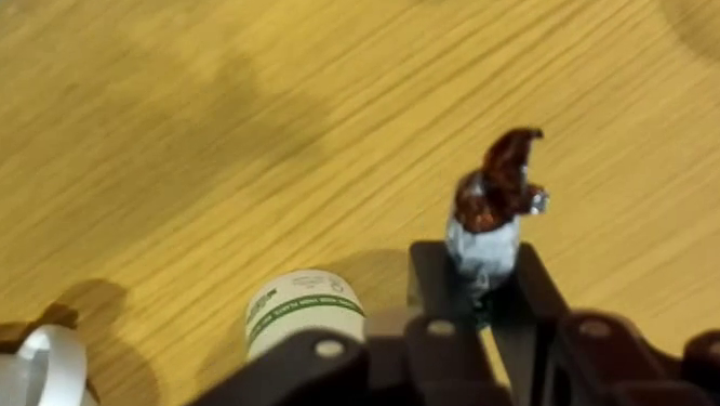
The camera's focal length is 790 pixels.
Q: Please give distance of the spot at pixel column 158, row 354 from the spot at pixel column 24, row 27. Give it in centimetres.
A: 19.6 cm
Q: What's the z-distance of the spot at pixel column 292, row 226 from the camera (centimetres)?
A: 40.1 cm
Q: Estimate the distance between the camera and the spot at pixel column 158, row 354. Give it in centimetres.
A: 43.1 cm
Q: Depth reading at the spot at pixel column 281, row 319 (centimetres)?
A: 38.9 cm
